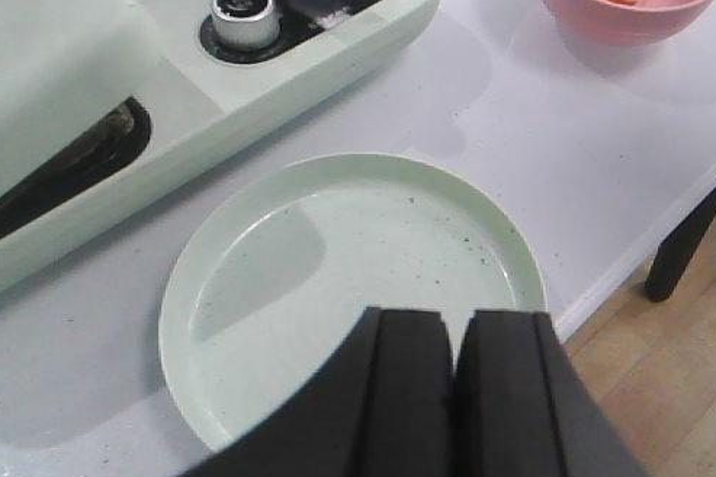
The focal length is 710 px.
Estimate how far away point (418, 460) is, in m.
0.08
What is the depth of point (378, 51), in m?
0.42
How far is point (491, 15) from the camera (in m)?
0.51
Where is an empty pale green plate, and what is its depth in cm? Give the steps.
Location: (343, 275)
Edge pixels: (158, 345), (500, 209)
Apparent size = √((500 − 158)² + (345 − 209)²) = 368 px
Real size ≈ 18.0 cm
Depth = focal length × real size ÷ apparent size = 710 × 18.0 ÷ 368 = 34.7 cm
